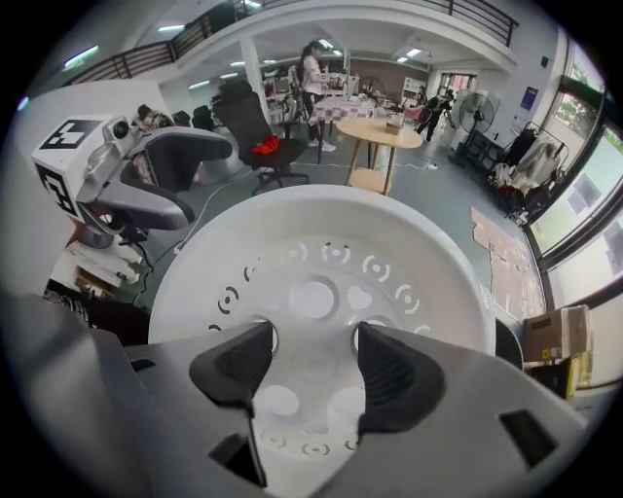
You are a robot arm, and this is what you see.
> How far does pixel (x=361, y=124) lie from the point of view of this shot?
0.894 m
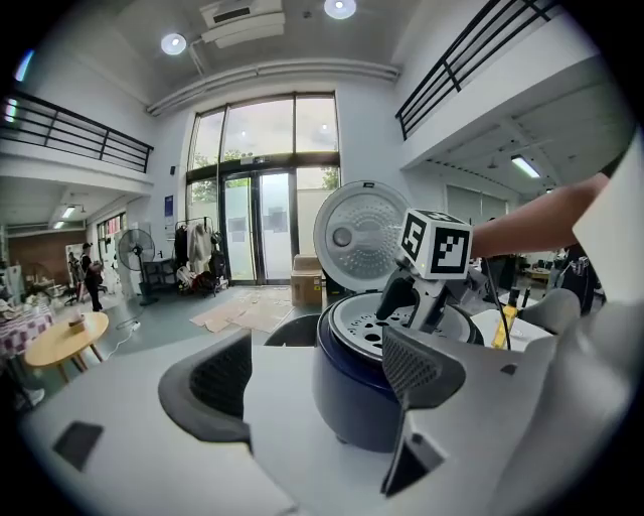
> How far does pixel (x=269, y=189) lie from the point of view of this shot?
3.463 m
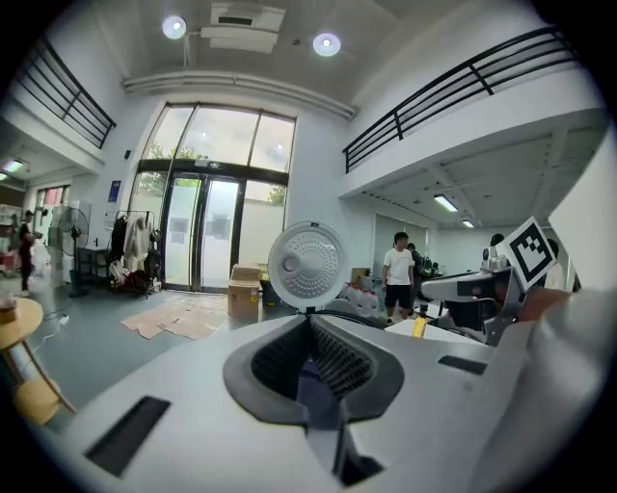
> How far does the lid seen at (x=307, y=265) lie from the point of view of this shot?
0.470 m
